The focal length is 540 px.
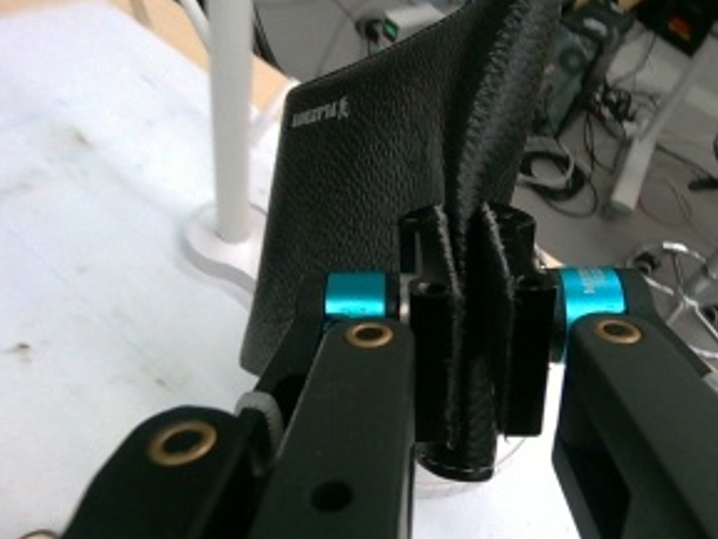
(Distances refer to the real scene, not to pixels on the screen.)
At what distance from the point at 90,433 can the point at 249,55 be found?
20.6cm

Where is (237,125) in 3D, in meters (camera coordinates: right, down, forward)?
(-0.064, -0.077, 0.299)

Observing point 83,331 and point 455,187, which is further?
point 83,331

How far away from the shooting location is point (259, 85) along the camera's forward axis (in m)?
0.523

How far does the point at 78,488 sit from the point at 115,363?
68 mm

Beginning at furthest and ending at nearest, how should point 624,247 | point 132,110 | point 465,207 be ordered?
point 624,247 → point 132,110 → point 465,207

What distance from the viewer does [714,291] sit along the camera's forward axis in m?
1.165

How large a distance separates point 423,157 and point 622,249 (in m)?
1.477

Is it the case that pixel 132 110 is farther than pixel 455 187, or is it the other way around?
pixel 132 110

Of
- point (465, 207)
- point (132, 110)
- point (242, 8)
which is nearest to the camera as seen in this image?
point (465, 207)

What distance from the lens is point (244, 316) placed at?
34.3 centimetres

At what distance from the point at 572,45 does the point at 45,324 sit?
1614mm

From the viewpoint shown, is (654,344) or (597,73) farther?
(597,73)

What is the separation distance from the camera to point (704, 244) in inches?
59.00

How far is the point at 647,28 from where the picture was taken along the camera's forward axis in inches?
98.14

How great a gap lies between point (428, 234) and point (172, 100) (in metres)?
0.424

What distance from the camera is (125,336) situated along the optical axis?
324 mm

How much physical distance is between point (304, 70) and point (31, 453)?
65.24 inches

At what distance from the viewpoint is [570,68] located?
5.128 feet

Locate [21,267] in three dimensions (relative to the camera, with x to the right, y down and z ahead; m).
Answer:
(-0.201, -0.001, 0.345)

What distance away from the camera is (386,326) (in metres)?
0.079

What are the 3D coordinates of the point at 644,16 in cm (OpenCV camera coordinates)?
(137.3, -122.2, 247.3)

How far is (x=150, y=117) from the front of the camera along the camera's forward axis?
0.452 metres
